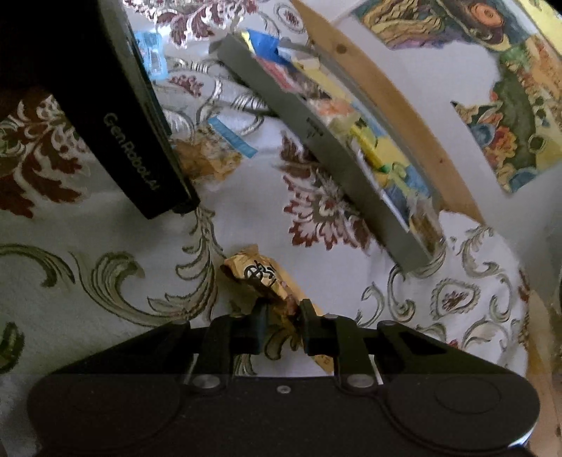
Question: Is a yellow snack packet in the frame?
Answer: Yes.

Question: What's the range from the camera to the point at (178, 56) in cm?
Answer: Roughly 24.3cm from the viewpoint.

